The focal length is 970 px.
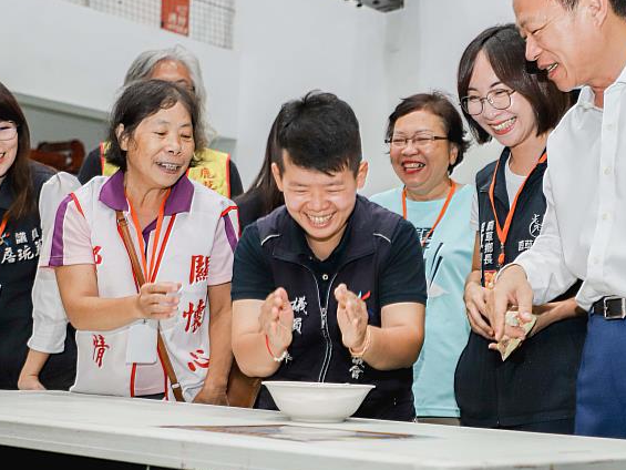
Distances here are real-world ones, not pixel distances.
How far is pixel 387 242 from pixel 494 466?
1015mm

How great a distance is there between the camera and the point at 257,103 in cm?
695

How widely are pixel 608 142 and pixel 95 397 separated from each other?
3.92ft

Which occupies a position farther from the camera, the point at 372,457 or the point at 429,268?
the point at 429,268

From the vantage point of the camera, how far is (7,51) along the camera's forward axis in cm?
582

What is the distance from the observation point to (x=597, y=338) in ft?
5.62

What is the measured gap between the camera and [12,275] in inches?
102

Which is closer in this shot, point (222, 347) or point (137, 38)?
point (222, 347)

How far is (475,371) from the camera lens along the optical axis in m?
2.14

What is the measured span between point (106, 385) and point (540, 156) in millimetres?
1136

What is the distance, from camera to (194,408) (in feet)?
6.05

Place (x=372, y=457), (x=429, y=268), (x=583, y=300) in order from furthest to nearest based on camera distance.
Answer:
(x=429, y=268)
(x=583, y=300)
(x=372, y=457)

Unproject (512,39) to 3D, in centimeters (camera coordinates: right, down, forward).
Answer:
(49, -48, 234)

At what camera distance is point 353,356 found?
1864 millimetres

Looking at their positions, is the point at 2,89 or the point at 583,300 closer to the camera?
the point at 583,300

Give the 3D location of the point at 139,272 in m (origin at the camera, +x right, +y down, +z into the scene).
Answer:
(-0.41, 0.09, 2.31)

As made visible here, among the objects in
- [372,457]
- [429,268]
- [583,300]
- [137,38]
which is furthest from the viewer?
[137,38]

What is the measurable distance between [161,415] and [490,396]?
78 cm

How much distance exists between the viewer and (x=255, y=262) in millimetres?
2095

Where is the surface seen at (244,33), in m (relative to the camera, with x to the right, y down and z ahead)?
(-0.50, -1.45, 7.03)

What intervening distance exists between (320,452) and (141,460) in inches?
11.5

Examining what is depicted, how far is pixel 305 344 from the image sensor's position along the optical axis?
2.01 meters

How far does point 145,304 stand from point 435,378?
96cm
